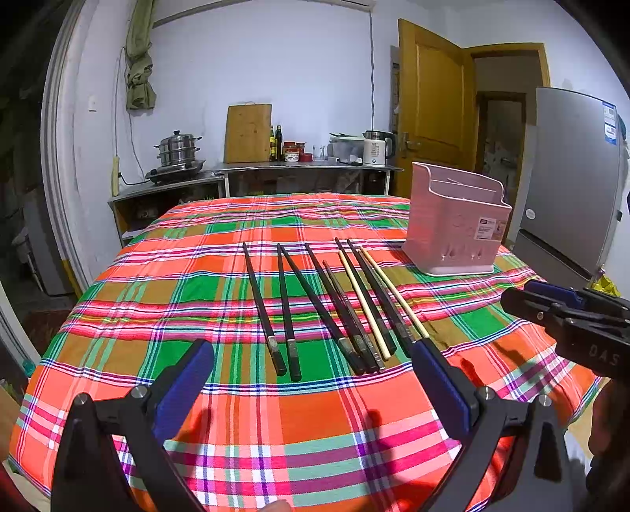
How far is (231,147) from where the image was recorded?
1.45 m

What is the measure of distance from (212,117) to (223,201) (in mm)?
1198

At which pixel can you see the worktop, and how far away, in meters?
[307, 414], 0.141 meters

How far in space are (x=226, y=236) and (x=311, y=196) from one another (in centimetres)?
34.3

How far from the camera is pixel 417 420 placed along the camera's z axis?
12.8 cm

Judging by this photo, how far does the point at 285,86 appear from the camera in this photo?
134.5 cm

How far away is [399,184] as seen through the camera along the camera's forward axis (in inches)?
60.90

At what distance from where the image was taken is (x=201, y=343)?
0.320ft

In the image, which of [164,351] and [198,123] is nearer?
[164,351]

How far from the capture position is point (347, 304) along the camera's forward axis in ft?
0.79

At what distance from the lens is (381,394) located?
15.3 centimetres

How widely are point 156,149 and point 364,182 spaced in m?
1.59

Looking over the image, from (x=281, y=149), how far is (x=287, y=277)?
4.980 ft

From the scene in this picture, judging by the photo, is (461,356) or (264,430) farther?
(461,356)

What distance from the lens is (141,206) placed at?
120.4 centimetres

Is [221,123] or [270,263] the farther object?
[221,123]

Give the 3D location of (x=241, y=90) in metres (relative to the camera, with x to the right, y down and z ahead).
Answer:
(-0.479, -1.250, 1.287)

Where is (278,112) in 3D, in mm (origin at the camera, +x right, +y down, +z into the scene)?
(-230, -1115, 1434)
